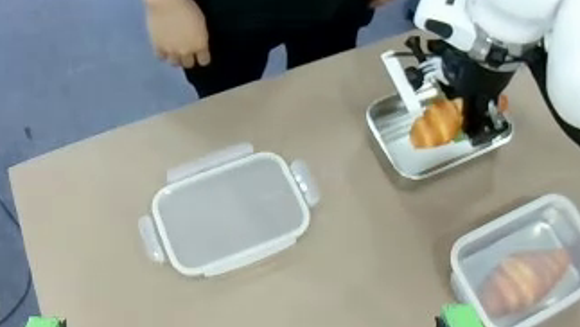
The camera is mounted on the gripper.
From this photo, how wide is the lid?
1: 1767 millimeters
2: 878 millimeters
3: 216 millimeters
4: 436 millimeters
3

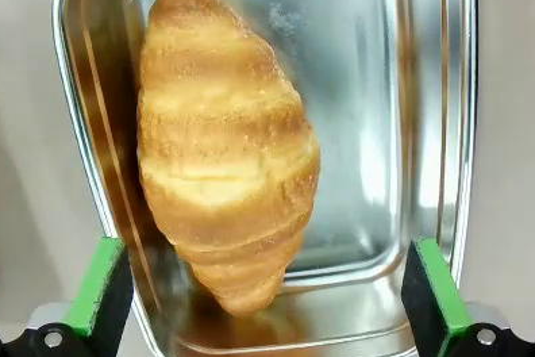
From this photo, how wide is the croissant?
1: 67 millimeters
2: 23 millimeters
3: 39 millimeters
1

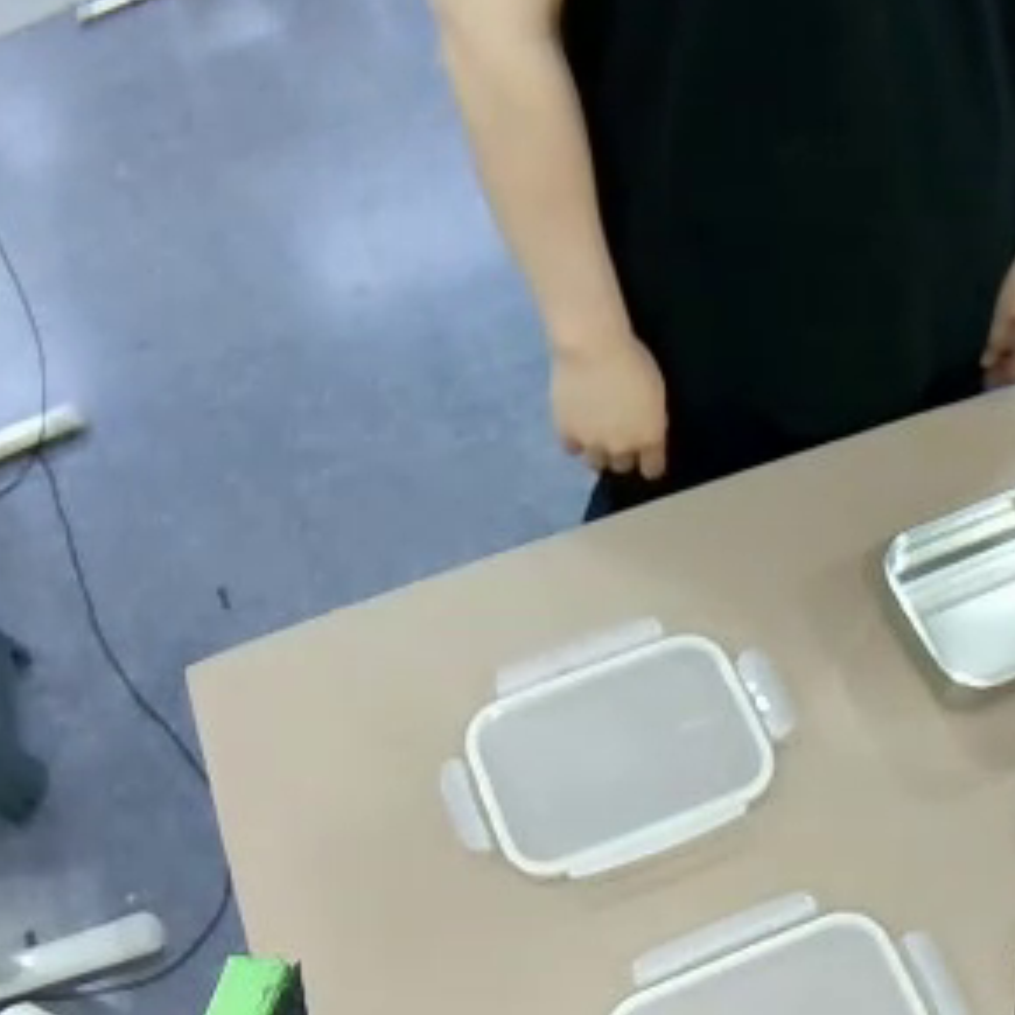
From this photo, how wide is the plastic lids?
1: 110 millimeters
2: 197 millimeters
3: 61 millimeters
2

